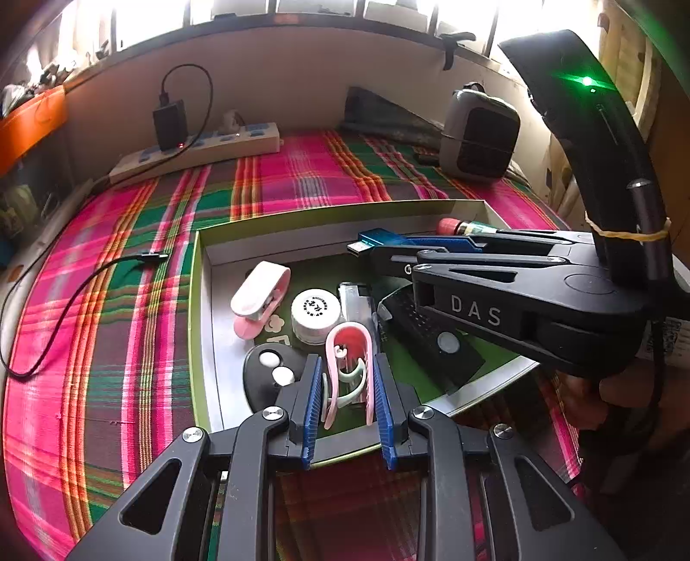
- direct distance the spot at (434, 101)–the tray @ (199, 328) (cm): 52
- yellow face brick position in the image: not found
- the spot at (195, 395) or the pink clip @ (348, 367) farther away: pink clip @ (348, 367)
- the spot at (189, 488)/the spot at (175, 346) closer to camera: spot at (189, 488)
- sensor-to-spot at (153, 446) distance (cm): 10
